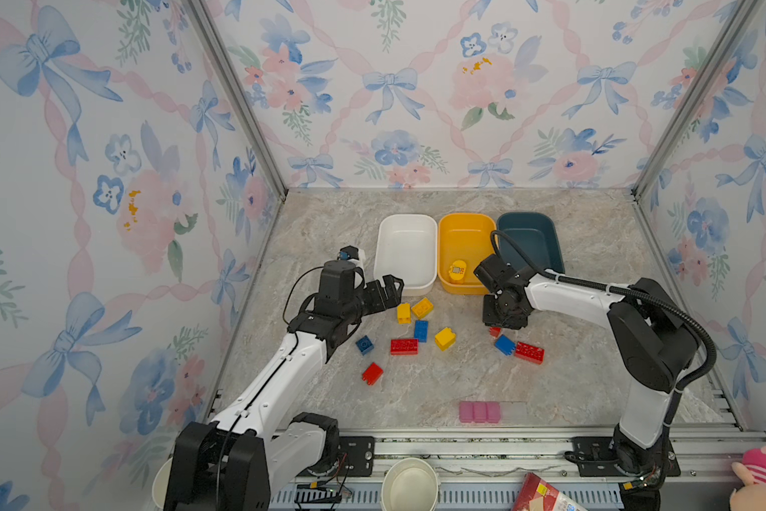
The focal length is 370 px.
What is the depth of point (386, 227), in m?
1.069
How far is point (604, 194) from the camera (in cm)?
123.3
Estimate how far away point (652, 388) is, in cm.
51.3
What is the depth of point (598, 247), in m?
1.096
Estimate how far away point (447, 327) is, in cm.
92.0
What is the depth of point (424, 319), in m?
0.946
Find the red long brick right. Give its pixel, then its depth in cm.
(528, 352), 88.5 cm
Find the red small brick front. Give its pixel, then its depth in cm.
(373, 372), 86.2 cm
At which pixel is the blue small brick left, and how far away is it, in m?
(364, 345), 0.885 m
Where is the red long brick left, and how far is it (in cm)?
(398, 347), 88.7 cm
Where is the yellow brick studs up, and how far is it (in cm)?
(424, 307), 95.6 cm
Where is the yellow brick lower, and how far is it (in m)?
(446, 339), 0.892 m
